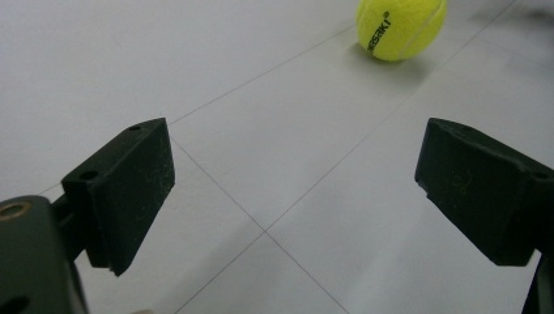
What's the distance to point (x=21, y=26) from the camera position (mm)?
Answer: 227 mm from the camera.
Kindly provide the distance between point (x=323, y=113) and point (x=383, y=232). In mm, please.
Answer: Roughly 89 mm.
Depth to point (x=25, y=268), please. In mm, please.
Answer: Approximately 45 mm.
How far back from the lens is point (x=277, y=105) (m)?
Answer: Somewhere near 0.196 m.
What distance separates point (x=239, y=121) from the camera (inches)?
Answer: The camera is 7.2 in from point (x=239, y=121).
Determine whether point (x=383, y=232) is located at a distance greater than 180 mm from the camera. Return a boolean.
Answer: false
